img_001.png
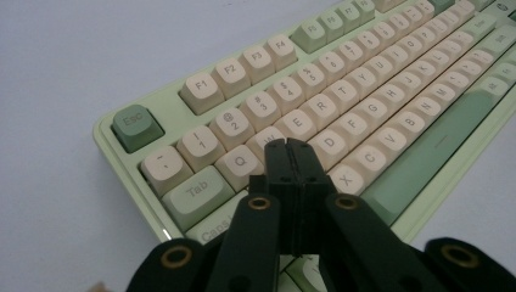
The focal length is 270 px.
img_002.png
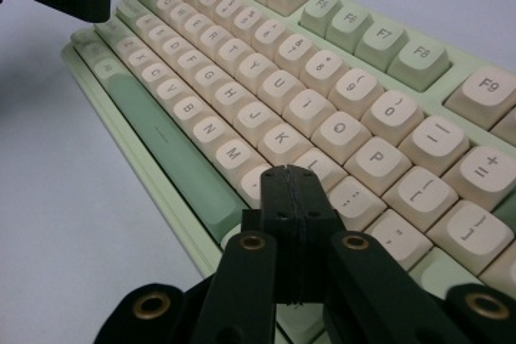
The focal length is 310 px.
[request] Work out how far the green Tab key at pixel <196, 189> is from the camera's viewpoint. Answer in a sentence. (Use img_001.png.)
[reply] It's 0.114 metres away.
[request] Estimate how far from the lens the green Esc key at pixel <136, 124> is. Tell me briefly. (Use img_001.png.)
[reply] Roughly 0.122 metres.
